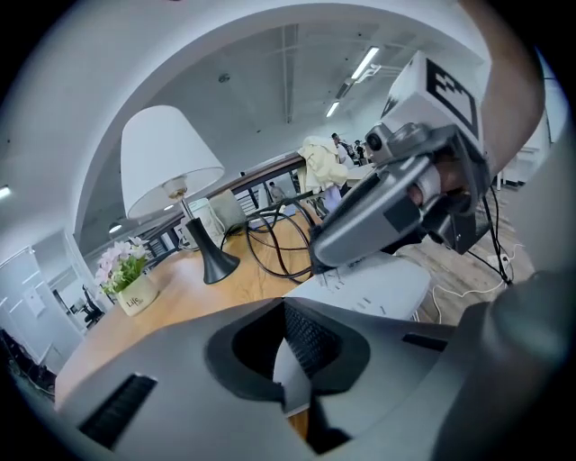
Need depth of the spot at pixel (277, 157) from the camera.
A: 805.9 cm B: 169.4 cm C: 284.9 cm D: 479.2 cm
D
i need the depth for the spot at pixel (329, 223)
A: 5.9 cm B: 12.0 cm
B
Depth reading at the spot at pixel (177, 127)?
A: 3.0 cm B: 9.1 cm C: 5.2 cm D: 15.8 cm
D
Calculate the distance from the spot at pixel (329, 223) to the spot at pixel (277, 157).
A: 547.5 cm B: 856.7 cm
A
